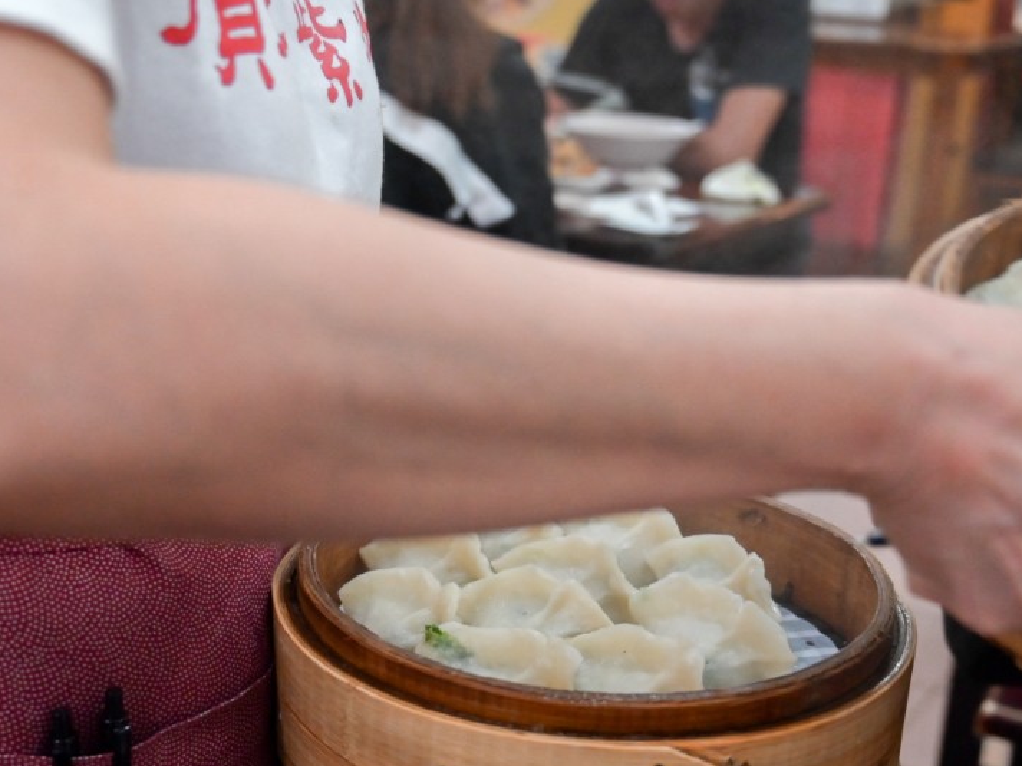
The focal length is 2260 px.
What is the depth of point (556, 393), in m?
0.634
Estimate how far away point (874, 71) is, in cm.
354.4
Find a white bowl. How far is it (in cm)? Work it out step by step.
Pixel: (629, 136)
Endpoints: (563, 131), (701, 131)
Size in the image = 701 - 563 = 138 px
Real size ≈ 15.6 cm
Distance = focal length * real size / size in the image = 2260 * 15.6 / 138 = 255.5 cm
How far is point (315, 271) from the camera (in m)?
0.619
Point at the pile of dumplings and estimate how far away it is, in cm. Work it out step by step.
Pixel: (584, 607)
Endpoints: (340, 590), (831, 641)
Size in the image = sqrt((831 - 340)^2 + (641 - 590)^2) = 494 px
Real size ≈ 20.4 cm
Distance = focal length * real size / size in the image = 2260 * 20.4 / 494 = 93.3 cm
